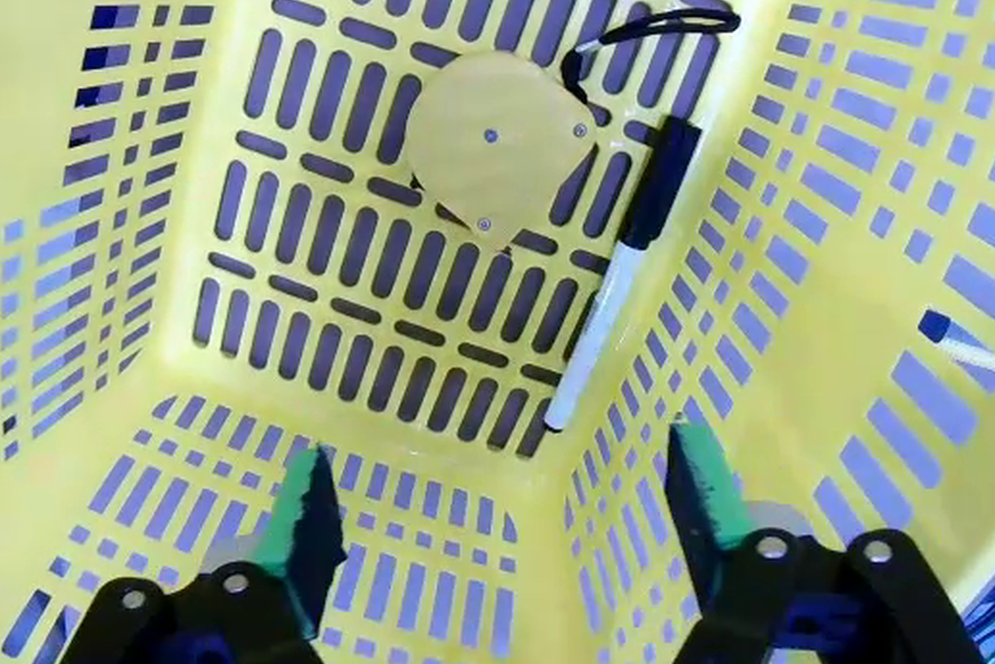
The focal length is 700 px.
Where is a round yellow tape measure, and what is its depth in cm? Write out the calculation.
Pixel: (495, 153)
Endpoints: (418, 99), (565, 184)
Apparent size = sqrt((565 - 418)^2 + (184 - 99)^2) = 170 px
Real size: about 5.7 cm
Distance = focal length * real size / apparent size = 700 * 5.7 / 170 = 23.5 cm
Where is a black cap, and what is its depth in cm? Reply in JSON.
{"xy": [663, 181], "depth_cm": 24.4}
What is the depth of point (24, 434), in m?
0.203
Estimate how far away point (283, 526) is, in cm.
11.4
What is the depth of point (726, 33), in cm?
23.2
